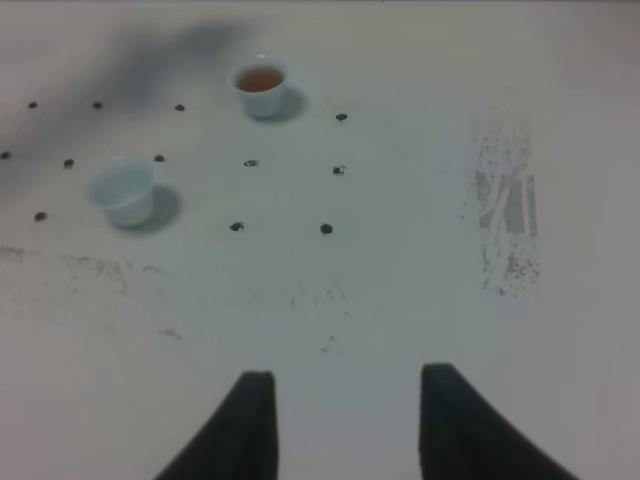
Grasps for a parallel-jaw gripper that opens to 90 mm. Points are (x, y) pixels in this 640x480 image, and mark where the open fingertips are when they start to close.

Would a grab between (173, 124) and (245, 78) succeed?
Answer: No

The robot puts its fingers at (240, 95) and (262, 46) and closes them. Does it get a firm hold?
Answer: No

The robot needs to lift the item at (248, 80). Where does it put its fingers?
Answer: [[221, 104], [302, 90]]

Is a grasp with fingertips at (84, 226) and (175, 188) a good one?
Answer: Yes

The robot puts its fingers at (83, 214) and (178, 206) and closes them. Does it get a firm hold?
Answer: Yes

